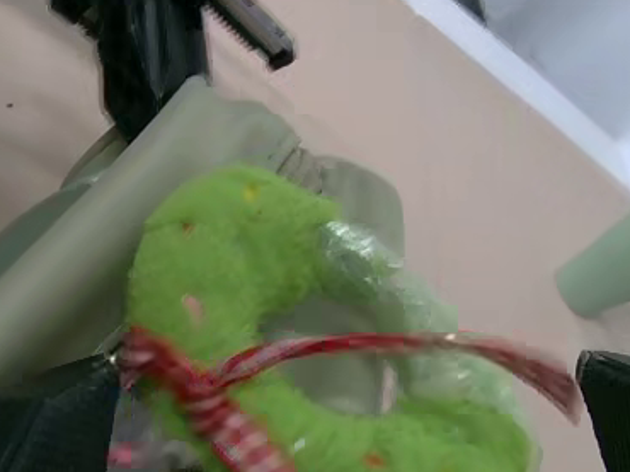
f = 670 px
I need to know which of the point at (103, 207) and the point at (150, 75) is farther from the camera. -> The point at (150, 75)
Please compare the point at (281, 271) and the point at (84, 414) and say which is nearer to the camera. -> The point at (84, 414)
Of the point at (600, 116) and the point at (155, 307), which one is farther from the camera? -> The point at (600, 116)
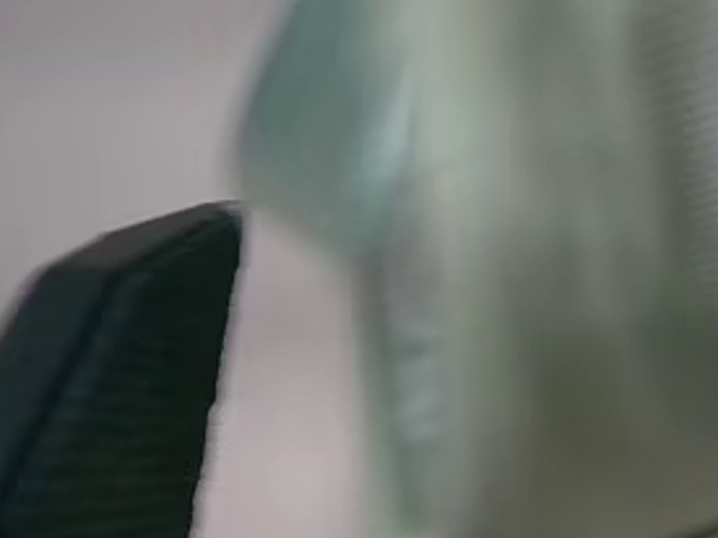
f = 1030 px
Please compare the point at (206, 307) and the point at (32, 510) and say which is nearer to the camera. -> The point at (32, 510)
